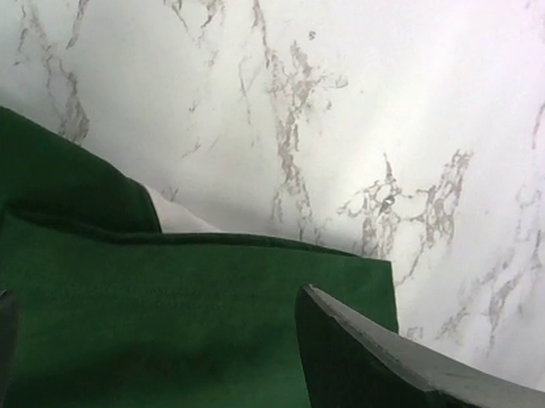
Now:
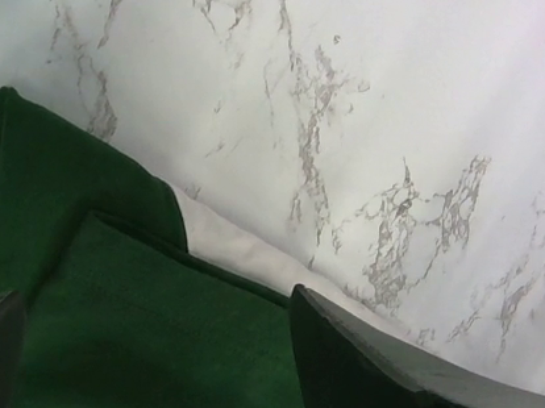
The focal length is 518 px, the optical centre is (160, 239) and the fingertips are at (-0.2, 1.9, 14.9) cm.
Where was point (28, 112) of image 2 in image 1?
out of view
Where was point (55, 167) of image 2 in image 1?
[24, 171]
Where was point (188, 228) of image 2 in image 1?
[165, 230]
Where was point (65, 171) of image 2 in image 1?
[34, 175]
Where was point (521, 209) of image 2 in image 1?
[505, 203]
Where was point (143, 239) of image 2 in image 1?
[122, 241]
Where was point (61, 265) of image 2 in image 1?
[36, 271]
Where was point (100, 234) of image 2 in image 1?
[75, 239]
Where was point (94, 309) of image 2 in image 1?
[74, 316]
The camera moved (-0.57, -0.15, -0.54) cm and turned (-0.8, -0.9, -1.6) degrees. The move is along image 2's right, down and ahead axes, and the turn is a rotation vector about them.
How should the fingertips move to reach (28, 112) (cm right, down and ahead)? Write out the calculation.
Same point in image 1: out of view, so can't triangulate
Depth ≈ 16.3 cm
Right of the camera = (x − centre x) × depth ÷ focal length = (28 − 160) × 16.3 ÷ 518 = -4.2 cm
Down from the camera = (y − centre y) × depth ÷ focal length = (112 − 239) × 16.3 ÷ 518 = -4.0 cm
From the fingertips = (right, down, depth) − fingertips = (-4.2, -4.0, 16.3) − (-0.2, 1.9, 14.9) = (-4.0, -5.9, 1.4) cm
Between the fingers? no
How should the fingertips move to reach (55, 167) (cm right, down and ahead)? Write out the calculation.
Same point in image 1: (24, 171)
Lens distortion: small
Without the rotation = (24, 171) rotated by (0.8, 0.9, 1.6) degrees = (34, 160)
Shift in x = 34 − 55 = -21 px
Pixels from centre = 34 − 160 = -126 px
Depth = (focal length × move right − pixels from centre × move ahead) ÷ shift = (518 × (-0.57) − (-126) × (-0.54)) ÷ (-21) = (-295.26 − 68.04) ÷ (-21) = -363.3 ÷ (-21) = 17.3 cm
Right of the camera = (x − centre x) × depth ÷ focal length = (55 − 160) × 17.3 ÷ 518 = -3.5 cm
Down from the camera = (y − centre y) × depth ÷ focal length = (167 − 239) × 17.3 ÷ 518 = -2.4 cm
From the fingertips = (right, down, depth) − fingertips = (-3.5, -2.4, 17.3) − (-0.2, 1.9, 14.9) = (-3.3, -4.3, 2.4) cm
Between the fingers? no
